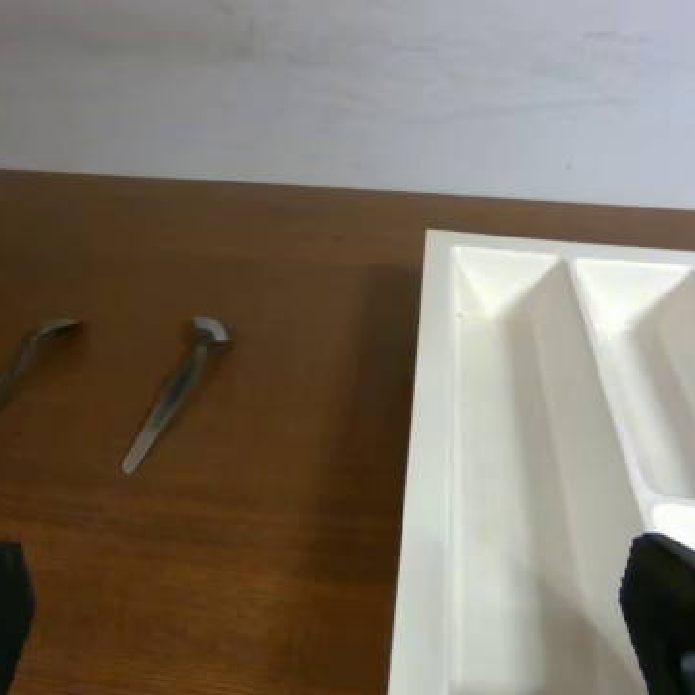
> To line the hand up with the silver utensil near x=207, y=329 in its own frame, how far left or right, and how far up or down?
8.3 cm to the left / 9.9 cm down
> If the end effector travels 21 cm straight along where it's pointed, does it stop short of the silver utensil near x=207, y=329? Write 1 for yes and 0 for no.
1
